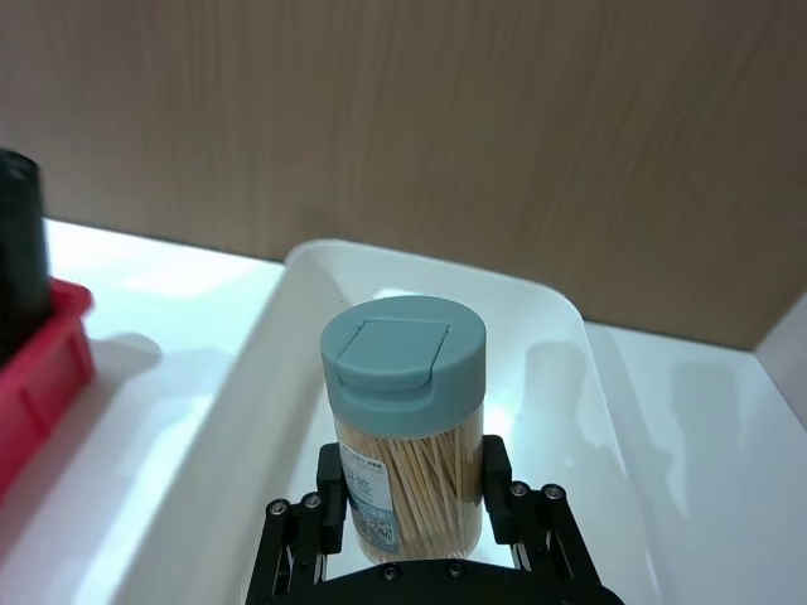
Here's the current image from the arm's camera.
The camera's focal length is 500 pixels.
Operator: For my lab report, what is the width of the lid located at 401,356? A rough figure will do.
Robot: 4 centimetres
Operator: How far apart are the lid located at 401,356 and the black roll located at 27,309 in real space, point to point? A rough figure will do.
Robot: 28 centimetres
